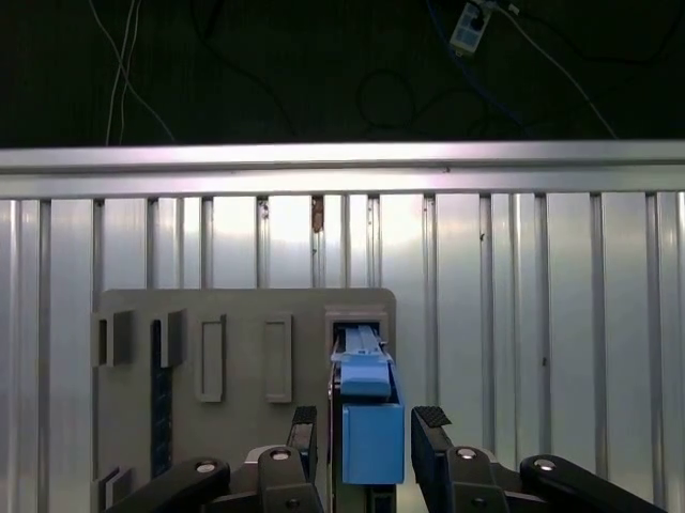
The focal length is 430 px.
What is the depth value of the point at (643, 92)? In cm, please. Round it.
116 cm.
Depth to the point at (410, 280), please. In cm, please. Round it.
30 cm.
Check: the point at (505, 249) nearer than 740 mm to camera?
Yep.
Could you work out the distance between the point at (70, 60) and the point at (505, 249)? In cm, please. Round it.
135 cm.
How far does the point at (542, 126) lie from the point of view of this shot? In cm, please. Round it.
116 cm.
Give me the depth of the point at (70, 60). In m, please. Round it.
1.17 m.
